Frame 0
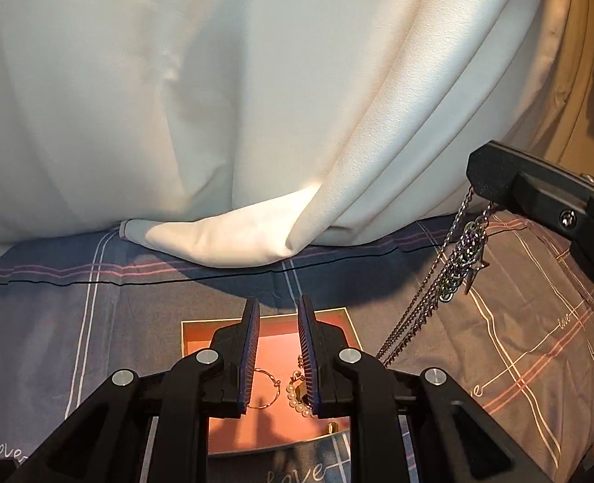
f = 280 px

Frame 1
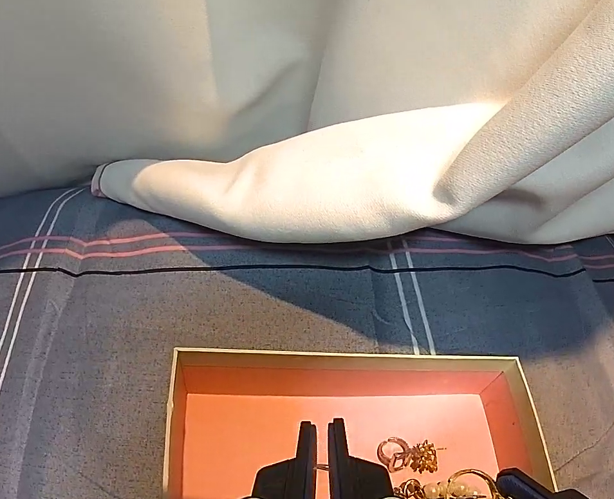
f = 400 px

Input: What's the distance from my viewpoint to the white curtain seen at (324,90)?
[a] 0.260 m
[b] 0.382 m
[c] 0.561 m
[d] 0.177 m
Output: a
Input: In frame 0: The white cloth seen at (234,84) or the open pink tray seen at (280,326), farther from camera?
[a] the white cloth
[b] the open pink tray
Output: b
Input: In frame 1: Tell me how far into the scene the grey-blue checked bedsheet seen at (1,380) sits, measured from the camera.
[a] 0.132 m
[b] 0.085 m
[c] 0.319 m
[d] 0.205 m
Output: d
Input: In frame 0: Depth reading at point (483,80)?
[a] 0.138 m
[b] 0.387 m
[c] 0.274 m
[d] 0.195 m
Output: d
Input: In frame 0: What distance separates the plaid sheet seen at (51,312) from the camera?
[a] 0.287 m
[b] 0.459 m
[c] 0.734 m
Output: a
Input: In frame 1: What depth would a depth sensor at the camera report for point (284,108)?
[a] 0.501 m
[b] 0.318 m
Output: b
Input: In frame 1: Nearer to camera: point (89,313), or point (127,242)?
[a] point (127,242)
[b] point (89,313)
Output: b
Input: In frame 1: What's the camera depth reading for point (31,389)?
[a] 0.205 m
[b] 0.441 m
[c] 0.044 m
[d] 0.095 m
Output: a
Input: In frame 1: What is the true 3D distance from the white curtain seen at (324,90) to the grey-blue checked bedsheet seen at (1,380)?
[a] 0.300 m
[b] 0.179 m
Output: a
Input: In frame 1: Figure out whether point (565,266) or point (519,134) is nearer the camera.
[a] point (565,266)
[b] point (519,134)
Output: b
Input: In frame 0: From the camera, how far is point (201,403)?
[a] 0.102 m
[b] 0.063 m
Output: b
